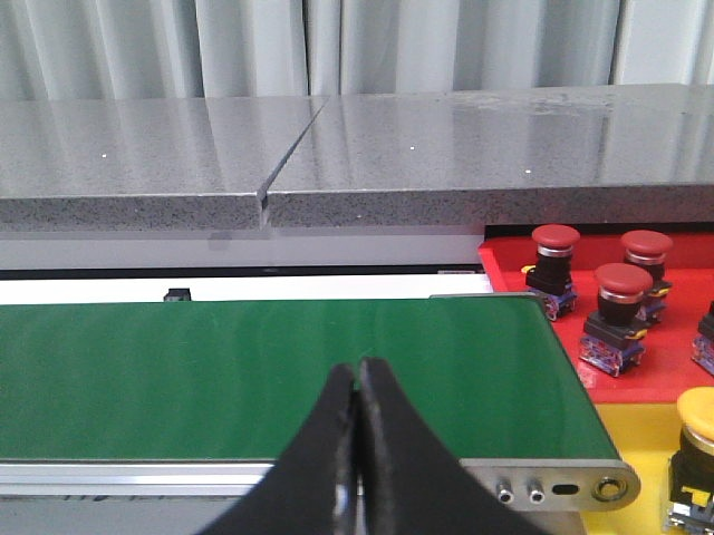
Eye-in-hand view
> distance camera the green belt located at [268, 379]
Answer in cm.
Depth: 31.2 cm.
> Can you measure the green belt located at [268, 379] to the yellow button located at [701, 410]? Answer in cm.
It comes to 22.0 cm.
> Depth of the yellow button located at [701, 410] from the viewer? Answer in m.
Roughly 0.266 m from the viewpoint.
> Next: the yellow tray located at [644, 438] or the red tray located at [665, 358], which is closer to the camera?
The yellow tray, by the look of it.
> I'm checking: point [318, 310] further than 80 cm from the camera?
no
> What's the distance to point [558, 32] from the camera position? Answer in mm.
Estimated at 1068 mm.
